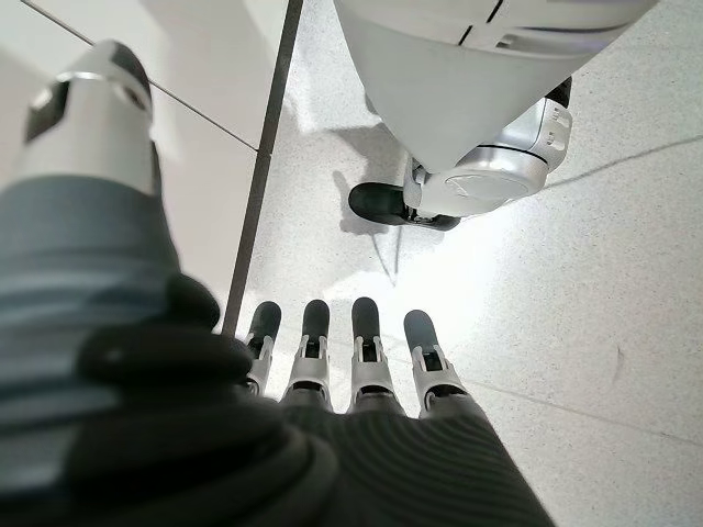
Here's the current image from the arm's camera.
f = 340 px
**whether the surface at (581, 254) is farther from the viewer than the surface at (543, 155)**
yep

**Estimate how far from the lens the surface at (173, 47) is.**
It's roughly 13 in from the lens.

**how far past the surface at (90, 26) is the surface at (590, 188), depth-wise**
11 in, approximately.

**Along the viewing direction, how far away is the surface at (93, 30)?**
Estimated at 10 in.

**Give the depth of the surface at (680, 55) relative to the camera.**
It's roughly 20 in from the lens.

